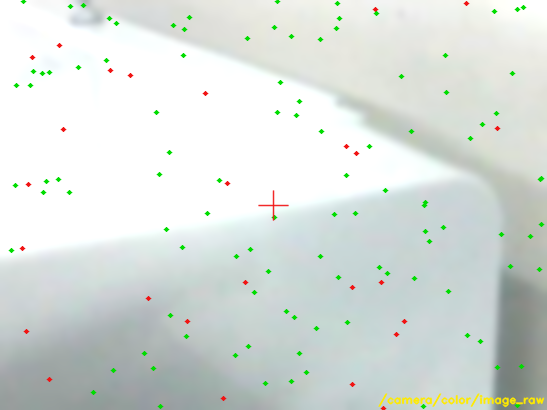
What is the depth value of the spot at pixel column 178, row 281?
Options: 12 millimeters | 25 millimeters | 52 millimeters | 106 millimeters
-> 106 millimeters
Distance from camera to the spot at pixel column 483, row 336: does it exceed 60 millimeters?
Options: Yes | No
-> Yes
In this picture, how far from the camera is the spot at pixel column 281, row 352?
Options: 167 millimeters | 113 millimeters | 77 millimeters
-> 113 millimeters
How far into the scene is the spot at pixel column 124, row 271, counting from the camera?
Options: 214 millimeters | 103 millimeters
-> 103 millimeters
